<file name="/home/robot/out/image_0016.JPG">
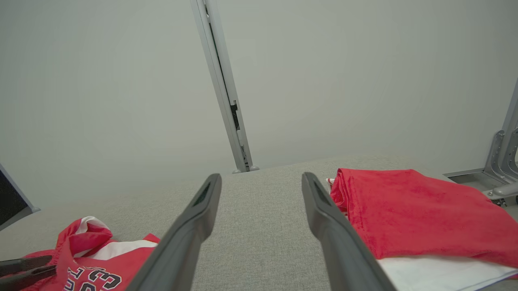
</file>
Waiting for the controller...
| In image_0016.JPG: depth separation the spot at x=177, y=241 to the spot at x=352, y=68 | 56.5 cm |
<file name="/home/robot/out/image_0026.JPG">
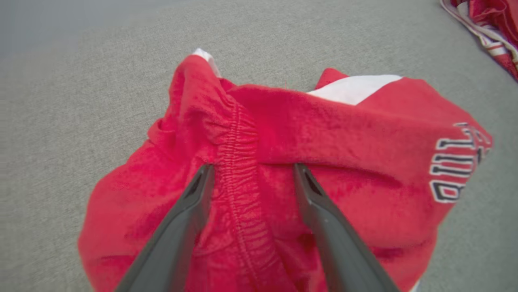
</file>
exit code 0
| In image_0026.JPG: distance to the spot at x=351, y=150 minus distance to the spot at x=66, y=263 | -2.1 cm |
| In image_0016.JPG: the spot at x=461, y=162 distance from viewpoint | 75.5 cm |
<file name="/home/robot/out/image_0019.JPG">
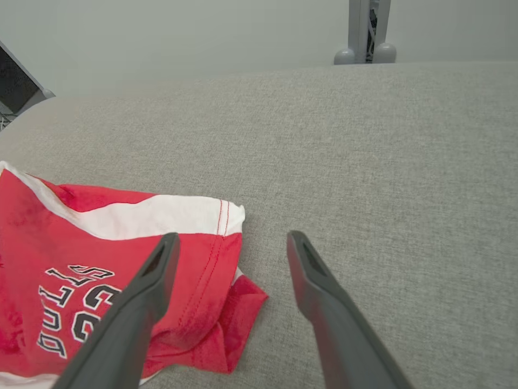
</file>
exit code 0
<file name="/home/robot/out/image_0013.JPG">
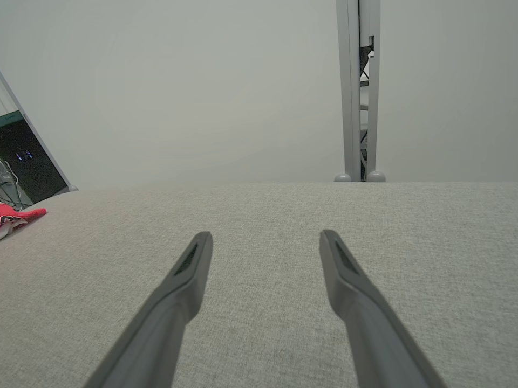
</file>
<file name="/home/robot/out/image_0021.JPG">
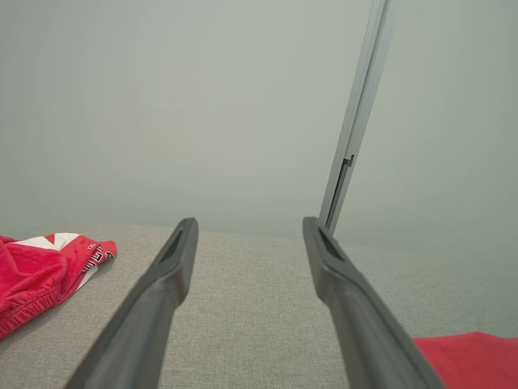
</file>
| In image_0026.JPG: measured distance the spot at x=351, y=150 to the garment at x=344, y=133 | 0.8 cm |
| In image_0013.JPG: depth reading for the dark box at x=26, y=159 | 164.1 cm |
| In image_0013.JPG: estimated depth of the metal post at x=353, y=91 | 52.4 cm |
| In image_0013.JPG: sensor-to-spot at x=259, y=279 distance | 19.7 cm |
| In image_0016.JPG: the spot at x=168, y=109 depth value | 68.7 cm |
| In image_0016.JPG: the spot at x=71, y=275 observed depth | 18.7 cm |
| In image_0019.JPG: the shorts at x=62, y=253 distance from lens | 15.5 cm |
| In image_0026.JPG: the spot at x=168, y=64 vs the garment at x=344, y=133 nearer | the garment at x=344, y=133 |
